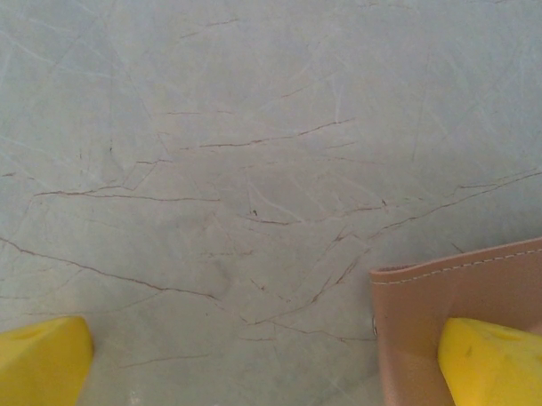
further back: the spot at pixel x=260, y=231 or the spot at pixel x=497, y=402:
the spot at pixel x=260, y=231
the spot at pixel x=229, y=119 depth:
10 cm
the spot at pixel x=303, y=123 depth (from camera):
10 cm
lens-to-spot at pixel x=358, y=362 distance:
10 cm
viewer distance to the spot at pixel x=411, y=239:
10 cm
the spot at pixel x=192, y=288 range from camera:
10 cm
